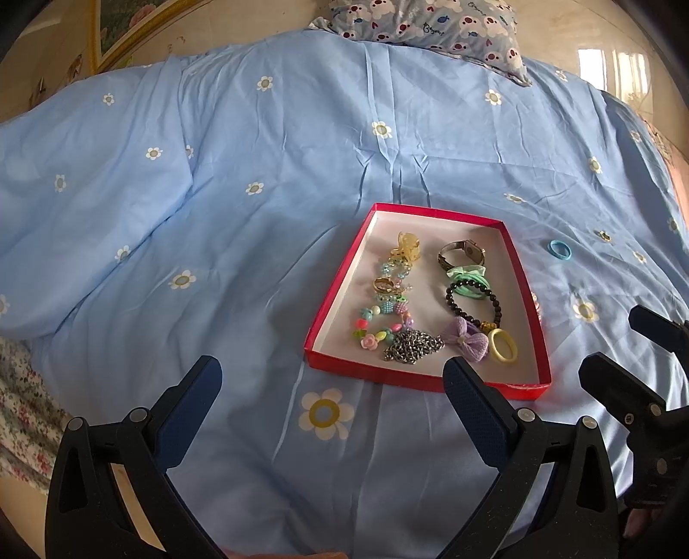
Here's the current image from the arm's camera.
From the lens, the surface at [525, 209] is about 40 cm away.
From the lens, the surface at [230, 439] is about 19 cm away.
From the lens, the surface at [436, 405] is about 18 cm away.
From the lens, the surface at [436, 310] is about 26 cm away.
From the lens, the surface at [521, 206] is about 41 cm away.
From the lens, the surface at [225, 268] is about 38 cm away.
